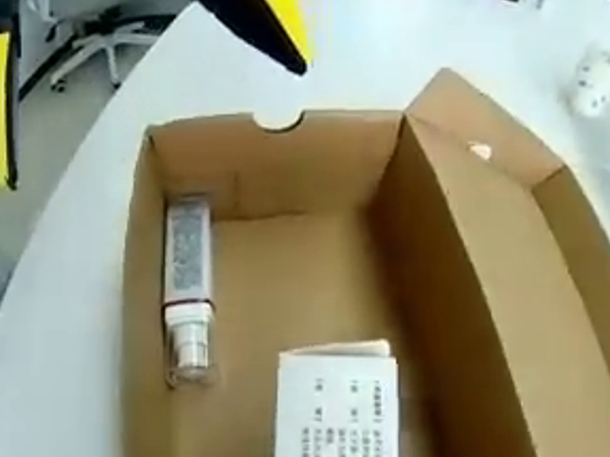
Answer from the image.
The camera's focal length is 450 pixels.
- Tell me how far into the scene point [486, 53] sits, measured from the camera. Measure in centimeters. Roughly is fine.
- Around 54 cm.
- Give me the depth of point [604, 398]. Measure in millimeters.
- Depth: 216 mm.
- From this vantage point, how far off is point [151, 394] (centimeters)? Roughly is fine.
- Looks like 19 cm.
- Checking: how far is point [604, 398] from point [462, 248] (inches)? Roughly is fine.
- Approximately 6 in.
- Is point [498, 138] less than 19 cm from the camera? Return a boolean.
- false
